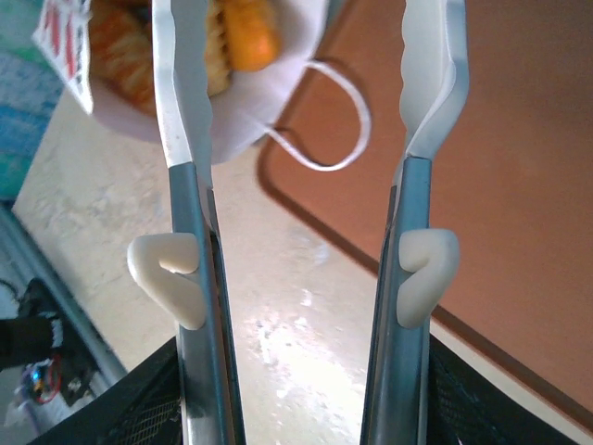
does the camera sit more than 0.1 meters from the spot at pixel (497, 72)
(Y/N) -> Y
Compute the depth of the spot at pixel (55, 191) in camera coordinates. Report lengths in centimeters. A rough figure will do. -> 56 centimeters
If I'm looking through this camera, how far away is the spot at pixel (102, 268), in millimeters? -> 474 millimeters
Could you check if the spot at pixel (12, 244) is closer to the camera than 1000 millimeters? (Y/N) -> Y
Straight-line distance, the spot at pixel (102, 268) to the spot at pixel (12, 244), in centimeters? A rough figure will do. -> 26 centimeters
